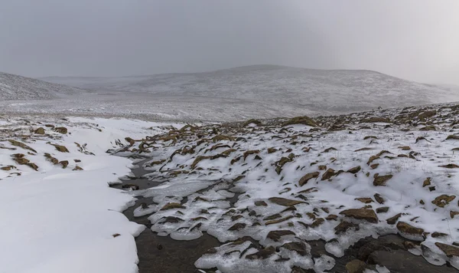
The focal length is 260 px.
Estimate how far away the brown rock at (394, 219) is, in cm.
595.7
